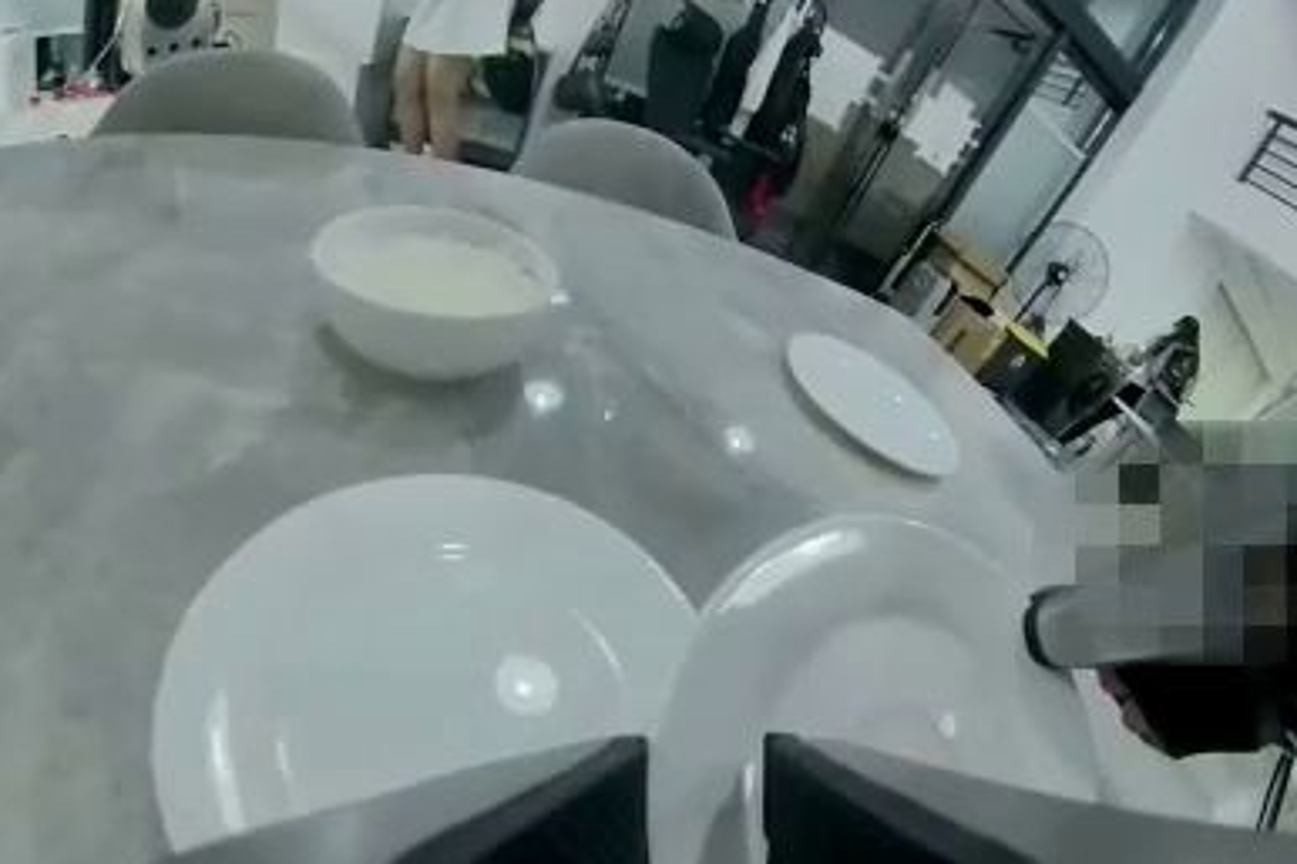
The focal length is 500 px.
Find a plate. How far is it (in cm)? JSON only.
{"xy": [868, 401], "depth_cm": 38.1}
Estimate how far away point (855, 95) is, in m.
2.730
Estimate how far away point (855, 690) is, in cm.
13.0
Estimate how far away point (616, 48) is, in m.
2.217
